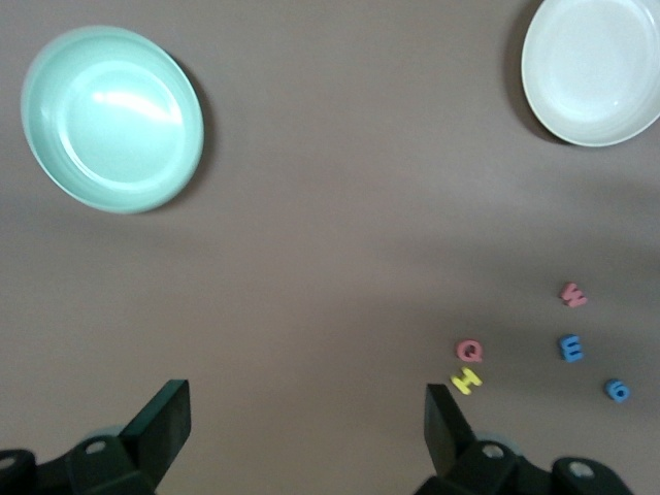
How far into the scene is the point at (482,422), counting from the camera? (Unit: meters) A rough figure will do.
0.59 m

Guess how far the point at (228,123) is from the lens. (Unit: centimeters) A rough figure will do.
48 cm

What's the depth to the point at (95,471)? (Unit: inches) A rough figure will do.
4 in

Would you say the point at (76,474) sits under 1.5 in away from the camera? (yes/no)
No

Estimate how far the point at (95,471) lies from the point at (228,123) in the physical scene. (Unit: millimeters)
446 mm

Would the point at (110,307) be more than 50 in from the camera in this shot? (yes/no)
No

